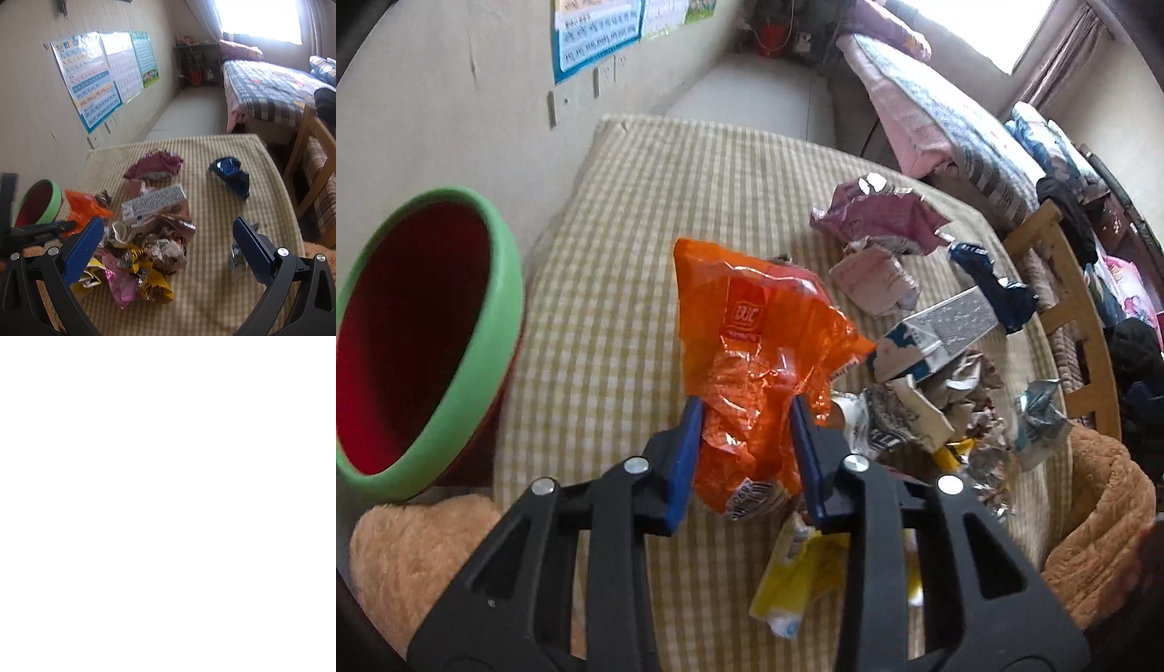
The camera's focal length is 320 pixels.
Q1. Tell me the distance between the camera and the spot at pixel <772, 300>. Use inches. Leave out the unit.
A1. 5.4

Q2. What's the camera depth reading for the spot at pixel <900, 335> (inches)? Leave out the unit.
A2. 7.0

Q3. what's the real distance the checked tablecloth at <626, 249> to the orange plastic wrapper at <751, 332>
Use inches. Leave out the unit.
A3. 5.0

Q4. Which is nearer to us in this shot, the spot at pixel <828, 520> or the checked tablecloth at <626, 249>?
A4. spot at pixel <828, 520>

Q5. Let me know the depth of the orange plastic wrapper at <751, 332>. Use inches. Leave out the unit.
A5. 5.3

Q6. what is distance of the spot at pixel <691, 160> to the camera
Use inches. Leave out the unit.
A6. 10.5

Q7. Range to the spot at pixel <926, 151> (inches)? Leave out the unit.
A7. 18.8

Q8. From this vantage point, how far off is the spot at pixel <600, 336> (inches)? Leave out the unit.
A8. 7.0

